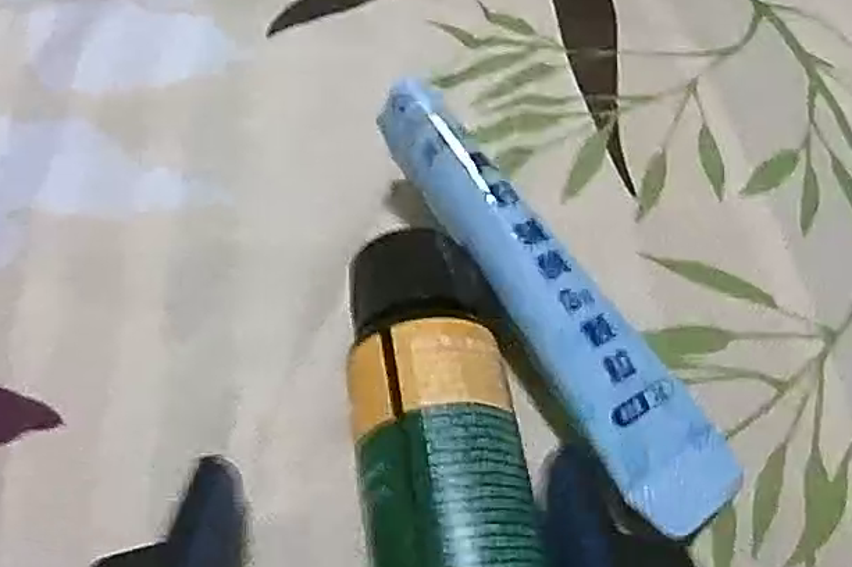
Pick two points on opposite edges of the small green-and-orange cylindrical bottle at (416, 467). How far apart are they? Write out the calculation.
Physical size: about 2.3 cm
Opposite edges: (357, 478), (523, 450)
Apparent size = sqrt((523 - 357)^2 + (478 - 450)^2) = 168 px
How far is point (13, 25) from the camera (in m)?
0.20
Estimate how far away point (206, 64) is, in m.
0.19
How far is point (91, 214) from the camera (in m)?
0.16
